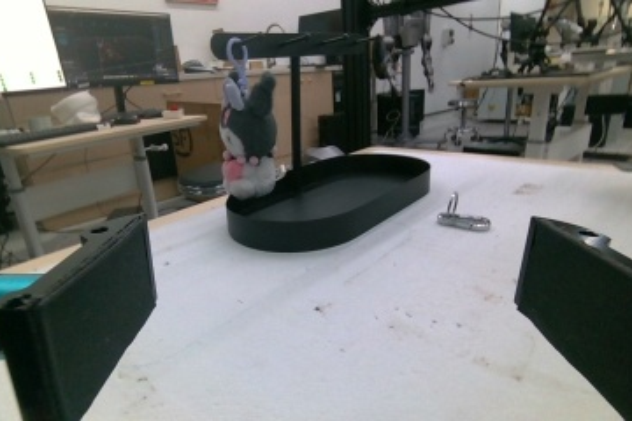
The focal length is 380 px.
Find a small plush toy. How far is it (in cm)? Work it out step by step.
Location: (246, 121)
Edges: (248, 95), (248, 197)
Size in pixels = 197 - 95 = 102 px
Physical size ~ 10.3 cm
Distance = focal length * physical size / size in pixels = 380 * 10.3 / 102 = 38.4 cm
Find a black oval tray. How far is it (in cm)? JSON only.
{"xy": [334, 197], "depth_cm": 47.6}
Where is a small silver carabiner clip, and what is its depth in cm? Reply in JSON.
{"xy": [471, 223], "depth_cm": 36.0}
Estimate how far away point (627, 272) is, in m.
0.07
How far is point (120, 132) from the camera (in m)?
1.41
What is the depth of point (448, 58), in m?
3.72
